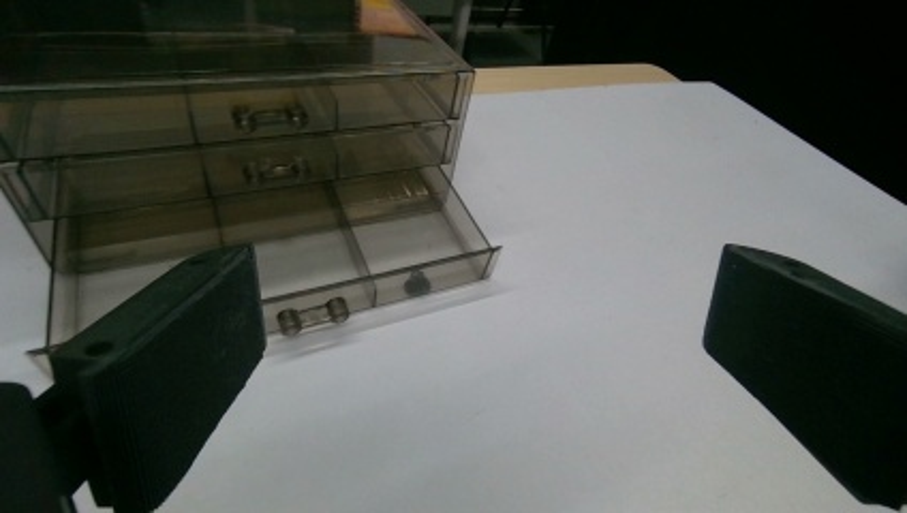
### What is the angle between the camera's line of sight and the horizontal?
45°

